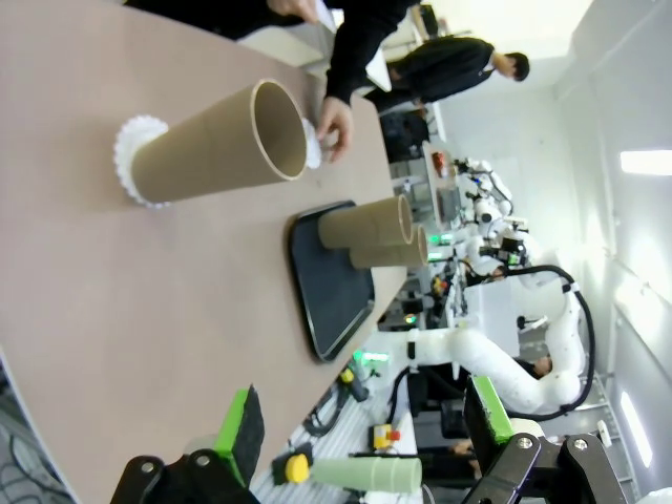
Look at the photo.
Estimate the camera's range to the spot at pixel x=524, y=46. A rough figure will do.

It's roughly 3.9 metres from the lens.

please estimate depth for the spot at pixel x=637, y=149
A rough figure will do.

Close to 2.7 metres.

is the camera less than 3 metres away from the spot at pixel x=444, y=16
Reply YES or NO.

NO

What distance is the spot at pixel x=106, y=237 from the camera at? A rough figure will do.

Around 0.3 metres.

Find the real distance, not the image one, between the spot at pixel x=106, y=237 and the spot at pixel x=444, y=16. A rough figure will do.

About 5.4 metres, straight-line.

